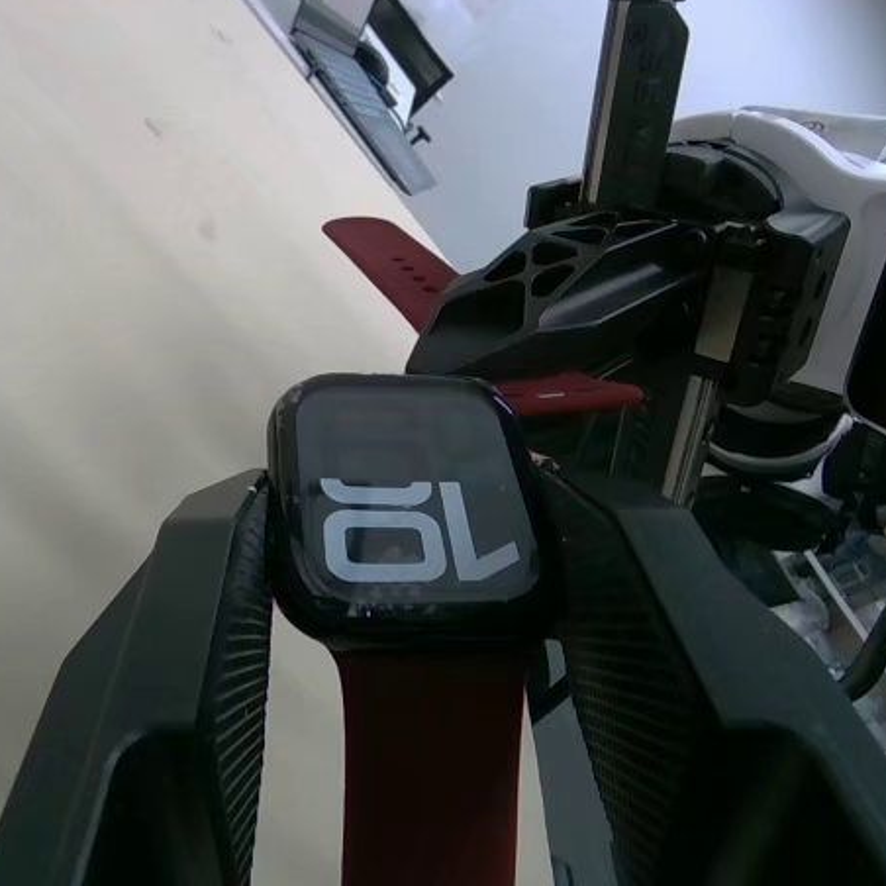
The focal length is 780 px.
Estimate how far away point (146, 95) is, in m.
0.324
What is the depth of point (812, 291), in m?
0.138
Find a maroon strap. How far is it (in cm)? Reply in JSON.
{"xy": [432, 720], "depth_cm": 8.5}
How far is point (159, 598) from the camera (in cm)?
7.0
